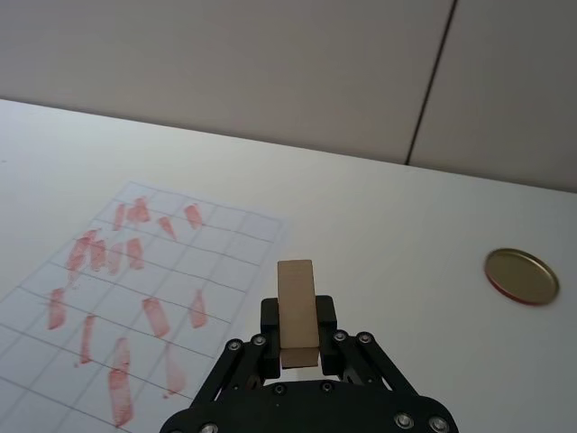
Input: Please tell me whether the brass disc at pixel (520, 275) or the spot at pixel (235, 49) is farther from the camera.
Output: the spot at pixel (235, 49)
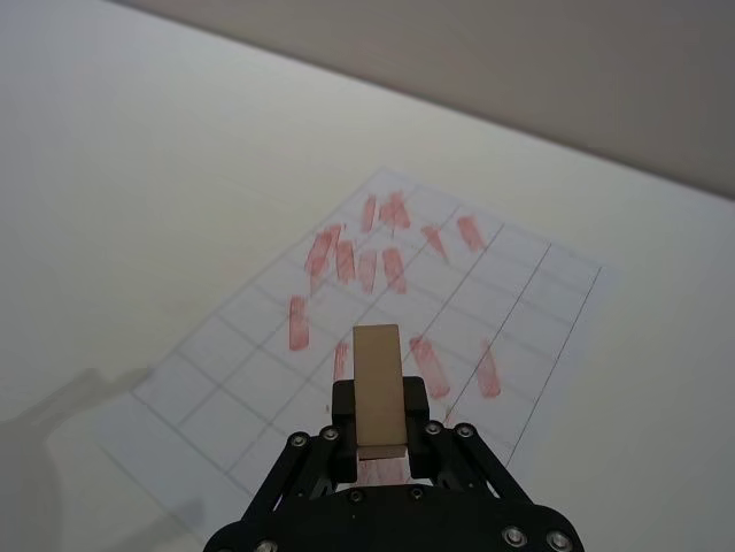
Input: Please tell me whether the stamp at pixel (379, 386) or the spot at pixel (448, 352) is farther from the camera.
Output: the spot at pixel (448, 352)
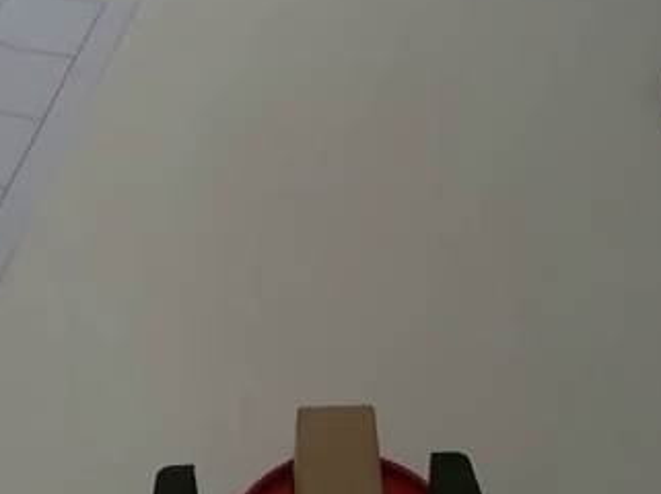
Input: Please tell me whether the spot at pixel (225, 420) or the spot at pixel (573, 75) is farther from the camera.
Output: the spot at pixel (573, 75)
